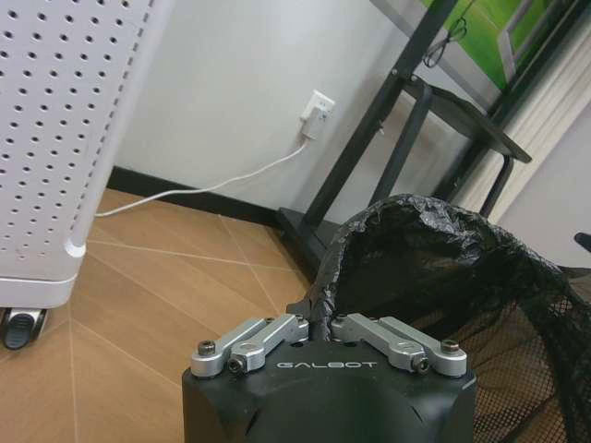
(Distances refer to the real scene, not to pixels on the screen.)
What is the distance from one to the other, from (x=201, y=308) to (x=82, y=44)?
47.5 centimetres

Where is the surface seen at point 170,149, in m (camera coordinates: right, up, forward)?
(-0.315, 0.188, 0.884)

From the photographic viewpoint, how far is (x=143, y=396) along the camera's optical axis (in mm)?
467

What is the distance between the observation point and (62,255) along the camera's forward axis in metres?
0.406

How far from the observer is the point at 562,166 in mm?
1492

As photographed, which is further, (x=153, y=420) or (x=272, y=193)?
(x=272, y=193)

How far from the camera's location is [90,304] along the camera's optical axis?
1.793 feet

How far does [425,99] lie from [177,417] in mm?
831

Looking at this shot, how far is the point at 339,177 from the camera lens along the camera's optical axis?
1.039 metres

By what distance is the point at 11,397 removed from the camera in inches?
15.44

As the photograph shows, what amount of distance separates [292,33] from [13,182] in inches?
28.41

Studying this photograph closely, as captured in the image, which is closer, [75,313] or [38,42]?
[38,42]

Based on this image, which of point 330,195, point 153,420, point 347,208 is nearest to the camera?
point 153,420

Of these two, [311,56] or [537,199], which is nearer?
[311,56]

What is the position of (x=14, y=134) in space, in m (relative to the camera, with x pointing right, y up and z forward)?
(-0.257, 0.083, 0.322)

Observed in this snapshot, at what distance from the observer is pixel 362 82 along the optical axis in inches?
41.19

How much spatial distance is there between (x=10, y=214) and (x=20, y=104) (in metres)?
0.114

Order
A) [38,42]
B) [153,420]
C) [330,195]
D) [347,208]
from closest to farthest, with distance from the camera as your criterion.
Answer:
[38,42], [153,420], [330,195], [347,208]

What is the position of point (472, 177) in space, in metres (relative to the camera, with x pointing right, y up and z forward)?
(0.650, 0.185, 1.361)

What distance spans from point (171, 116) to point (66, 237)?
0.520 meters

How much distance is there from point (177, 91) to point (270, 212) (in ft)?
1.492

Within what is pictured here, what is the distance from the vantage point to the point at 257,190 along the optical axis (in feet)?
3.539

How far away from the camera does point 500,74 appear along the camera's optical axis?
1.307 meters
